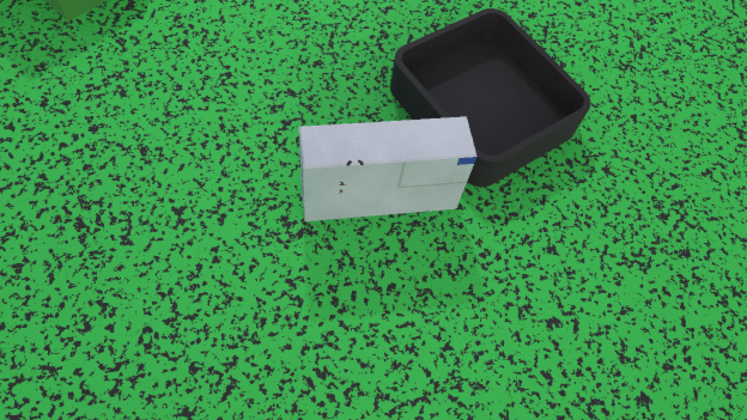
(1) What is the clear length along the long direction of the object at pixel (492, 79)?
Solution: roughly 0.08 meters
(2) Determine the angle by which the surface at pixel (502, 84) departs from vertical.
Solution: roughly 90 degrees
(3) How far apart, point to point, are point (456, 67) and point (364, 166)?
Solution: roughly 0.12 meters
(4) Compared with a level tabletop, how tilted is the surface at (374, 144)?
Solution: roughly 0 degrees
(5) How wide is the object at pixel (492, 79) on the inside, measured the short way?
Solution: roughly 0.07 meters
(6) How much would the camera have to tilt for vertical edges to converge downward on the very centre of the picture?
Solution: roughly 30 degrees
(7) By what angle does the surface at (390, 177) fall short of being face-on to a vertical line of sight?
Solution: roughly 90 degrees
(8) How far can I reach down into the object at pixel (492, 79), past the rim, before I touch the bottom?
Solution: roughly 0.02 meters
